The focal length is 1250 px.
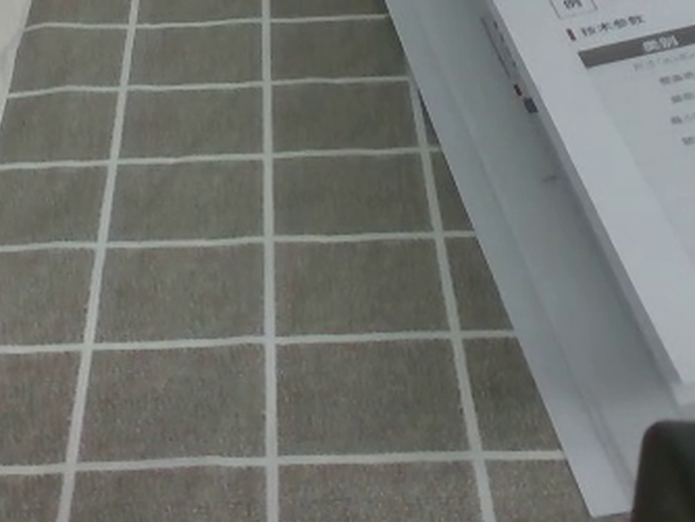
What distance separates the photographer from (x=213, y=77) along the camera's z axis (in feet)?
1.493

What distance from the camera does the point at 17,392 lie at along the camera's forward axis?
0.344 meters

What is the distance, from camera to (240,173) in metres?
0.413

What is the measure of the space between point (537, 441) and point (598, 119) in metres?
0.086

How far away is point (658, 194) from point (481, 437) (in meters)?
0.076

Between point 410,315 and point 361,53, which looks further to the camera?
point 361,53

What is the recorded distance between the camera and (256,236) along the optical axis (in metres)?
0.390

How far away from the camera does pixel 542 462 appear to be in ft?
1.064

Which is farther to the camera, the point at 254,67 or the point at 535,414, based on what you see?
the point at 254,67

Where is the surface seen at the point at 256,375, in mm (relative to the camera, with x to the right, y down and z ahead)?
(-25, 32, 347)

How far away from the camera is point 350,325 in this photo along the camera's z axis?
0.360 metres

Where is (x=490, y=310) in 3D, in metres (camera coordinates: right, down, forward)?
(0.040, 0.014, 0.364)

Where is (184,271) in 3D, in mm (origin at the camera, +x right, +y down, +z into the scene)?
(-49, 3, 379)

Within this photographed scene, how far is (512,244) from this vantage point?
385 mm

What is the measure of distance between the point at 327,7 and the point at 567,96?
0.168m

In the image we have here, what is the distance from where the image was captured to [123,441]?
330 millimetres

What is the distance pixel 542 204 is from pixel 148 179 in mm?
127

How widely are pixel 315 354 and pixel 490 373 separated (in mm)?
48

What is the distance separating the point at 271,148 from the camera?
0.422 m

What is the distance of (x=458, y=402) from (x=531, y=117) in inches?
5.05
